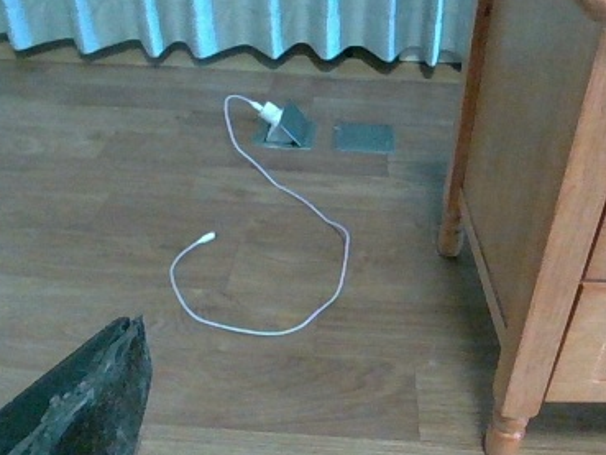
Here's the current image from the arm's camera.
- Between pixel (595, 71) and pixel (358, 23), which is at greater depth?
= pixel (358, 23)
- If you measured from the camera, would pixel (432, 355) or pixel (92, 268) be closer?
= pixel (432, 355)
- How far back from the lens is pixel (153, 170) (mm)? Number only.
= 1197
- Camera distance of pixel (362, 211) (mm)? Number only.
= 1088
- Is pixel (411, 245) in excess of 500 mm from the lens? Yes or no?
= Yes.
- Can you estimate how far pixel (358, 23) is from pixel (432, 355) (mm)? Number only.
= 964
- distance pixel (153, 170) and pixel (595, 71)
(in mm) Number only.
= 909
